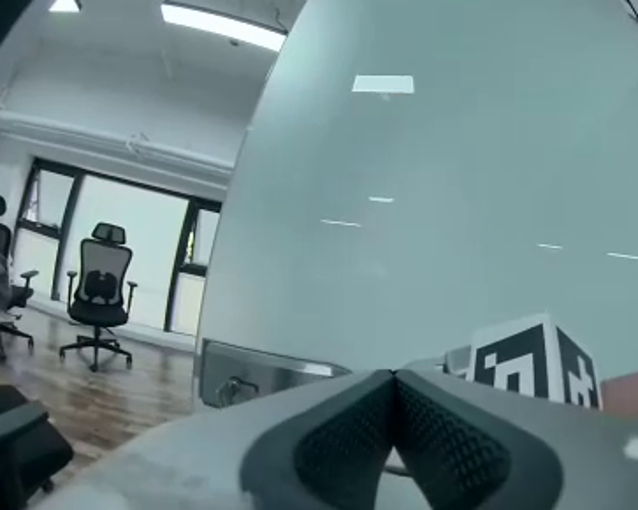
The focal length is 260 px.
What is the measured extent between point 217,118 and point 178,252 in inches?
61.29

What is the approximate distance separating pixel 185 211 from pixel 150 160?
2.234 feet

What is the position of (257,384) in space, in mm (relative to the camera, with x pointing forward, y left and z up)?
(265, 66, -131)

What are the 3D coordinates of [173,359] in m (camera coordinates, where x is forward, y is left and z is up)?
(2.489, 1.446, -1.017)

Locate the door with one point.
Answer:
(482,185)

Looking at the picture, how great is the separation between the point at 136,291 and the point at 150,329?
45.1 centimetres

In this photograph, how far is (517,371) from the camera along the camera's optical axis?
10.5 cm

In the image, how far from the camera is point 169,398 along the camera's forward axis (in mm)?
1772

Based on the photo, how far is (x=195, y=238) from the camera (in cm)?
312.1

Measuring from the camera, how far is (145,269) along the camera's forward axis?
2.900 metres

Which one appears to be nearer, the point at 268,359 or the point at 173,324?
the point at 268,359

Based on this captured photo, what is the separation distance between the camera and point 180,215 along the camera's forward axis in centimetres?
300.7

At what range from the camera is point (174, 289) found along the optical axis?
9.730 feet

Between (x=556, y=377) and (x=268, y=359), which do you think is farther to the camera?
(x=268, y=359)

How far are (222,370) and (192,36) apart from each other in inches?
127.61

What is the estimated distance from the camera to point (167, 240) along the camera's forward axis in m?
2.973

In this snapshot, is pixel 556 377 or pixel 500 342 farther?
pixel 500 342

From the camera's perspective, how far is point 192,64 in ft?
8.568
